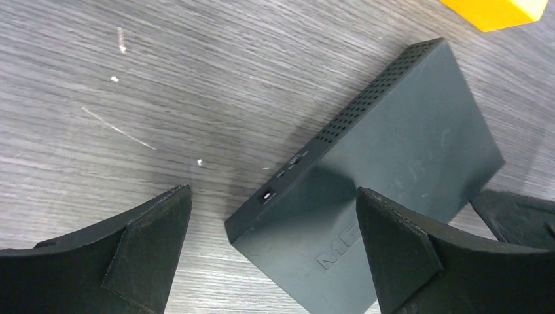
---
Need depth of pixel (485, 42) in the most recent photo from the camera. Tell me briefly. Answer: It's roughly 0.193 metres from the lens.
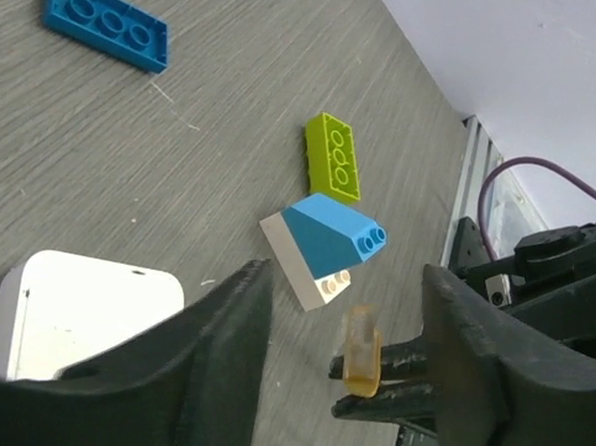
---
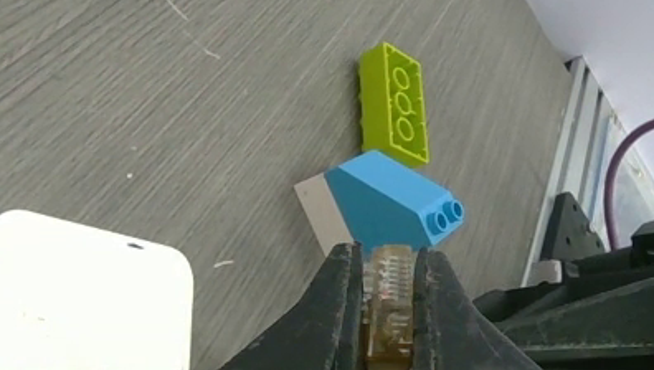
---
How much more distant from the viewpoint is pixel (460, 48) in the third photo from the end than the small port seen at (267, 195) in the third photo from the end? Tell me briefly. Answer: Roughly 0.038 metres.
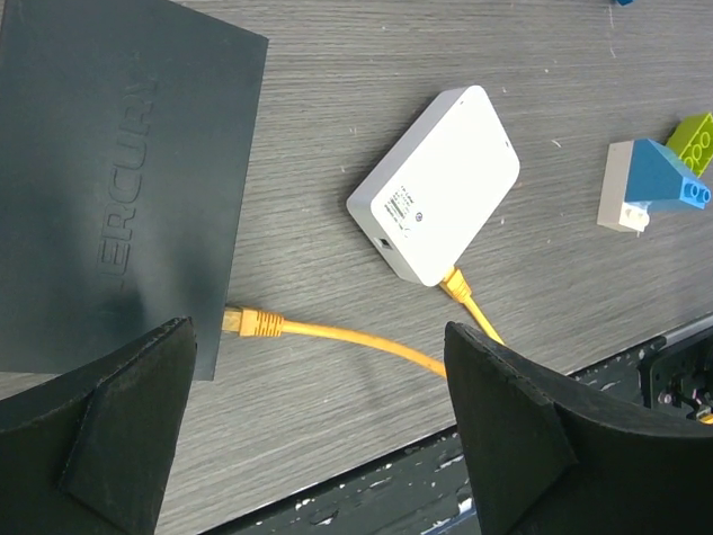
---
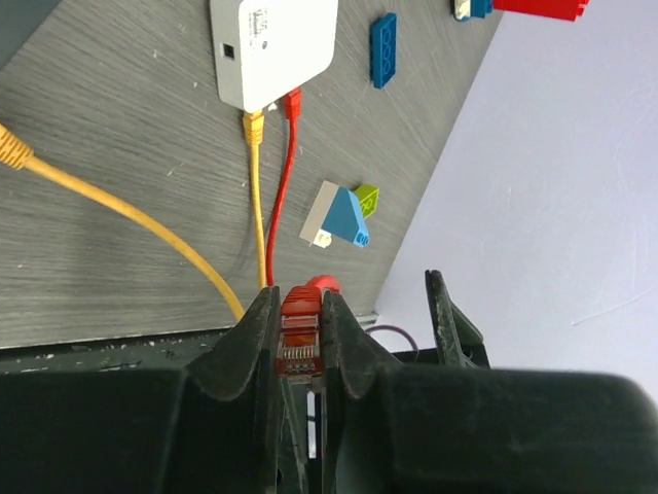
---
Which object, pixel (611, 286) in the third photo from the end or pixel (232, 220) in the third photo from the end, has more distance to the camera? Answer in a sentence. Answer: Pixel (232, 220) in the third photo from the end sits farther back.
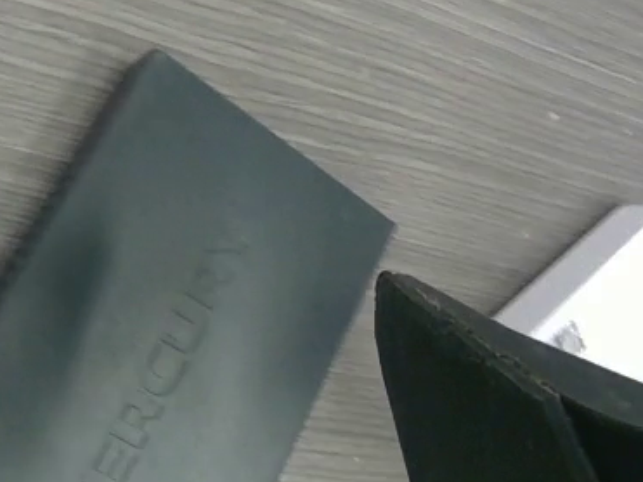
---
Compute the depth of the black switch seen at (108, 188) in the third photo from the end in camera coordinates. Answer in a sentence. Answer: The camera is 0.188 metres from the black switch seen at (108, 188) in the third photo from the end.
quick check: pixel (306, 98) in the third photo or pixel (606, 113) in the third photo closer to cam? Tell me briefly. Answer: Pixel (306, 98) in the third photo is closer.
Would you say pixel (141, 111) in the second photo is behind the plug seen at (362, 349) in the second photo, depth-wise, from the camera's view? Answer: Yes.
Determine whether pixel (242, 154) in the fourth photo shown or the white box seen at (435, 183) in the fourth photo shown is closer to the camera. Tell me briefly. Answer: Should be pixel (242, 154) in the fourth photo shown.
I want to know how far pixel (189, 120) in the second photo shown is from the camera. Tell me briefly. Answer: It's 0.324 metres away.
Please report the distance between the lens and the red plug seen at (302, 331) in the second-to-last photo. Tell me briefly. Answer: I'd estimate 0.122 metres.
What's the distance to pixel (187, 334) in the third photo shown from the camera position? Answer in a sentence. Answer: Pixel (187, 334) in the third photo shown sits about 0.241 metres away.
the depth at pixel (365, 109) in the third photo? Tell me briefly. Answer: Looks like 0.384 metres.
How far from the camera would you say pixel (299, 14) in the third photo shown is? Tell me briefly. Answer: It's 0.379 metres away.
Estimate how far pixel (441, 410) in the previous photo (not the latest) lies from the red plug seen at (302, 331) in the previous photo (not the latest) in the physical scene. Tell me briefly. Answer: roughly 0.091 metres
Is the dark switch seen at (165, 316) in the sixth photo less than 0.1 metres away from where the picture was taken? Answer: No.
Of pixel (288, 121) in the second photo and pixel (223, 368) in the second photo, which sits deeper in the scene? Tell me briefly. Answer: Pixel (288, 121) in the second photo is more distant.
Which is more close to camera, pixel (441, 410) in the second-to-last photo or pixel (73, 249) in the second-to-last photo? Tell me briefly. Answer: Pixel (441, 410) in the second-to-last photo is closer.
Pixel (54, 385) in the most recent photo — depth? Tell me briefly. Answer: About 0.190 metres.
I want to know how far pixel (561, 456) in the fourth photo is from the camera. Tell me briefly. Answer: 0.077 metres.
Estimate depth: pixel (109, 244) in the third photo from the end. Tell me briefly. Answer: 0.189 metres from the camera.
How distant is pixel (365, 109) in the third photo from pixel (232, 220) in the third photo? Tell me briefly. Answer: ~0.116 metres
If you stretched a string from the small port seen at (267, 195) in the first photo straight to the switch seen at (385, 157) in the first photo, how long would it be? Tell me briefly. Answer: approx 0.069 metres
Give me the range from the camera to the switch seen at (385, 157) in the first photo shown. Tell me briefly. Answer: Looks like 0.156 metres.
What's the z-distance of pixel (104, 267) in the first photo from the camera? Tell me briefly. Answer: I'd say 0.075 metres.
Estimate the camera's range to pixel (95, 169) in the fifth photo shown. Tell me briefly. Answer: Somewhere near 0.227 metres.
